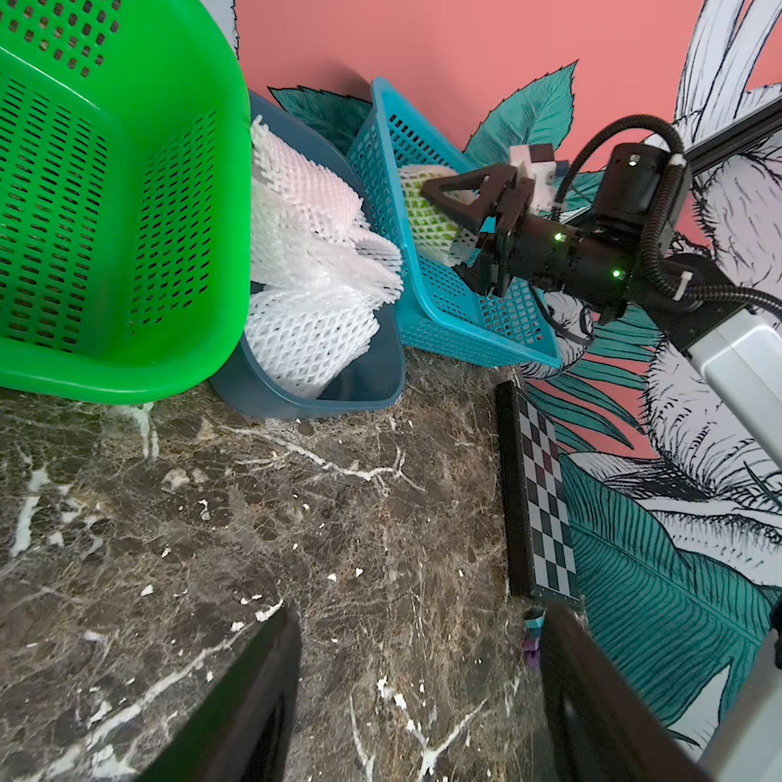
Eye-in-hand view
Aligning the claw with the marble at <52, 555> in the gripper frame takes 17.9 cm left and 8.1 cm down.
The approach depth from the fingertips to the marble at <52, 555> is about 9.3 cm.
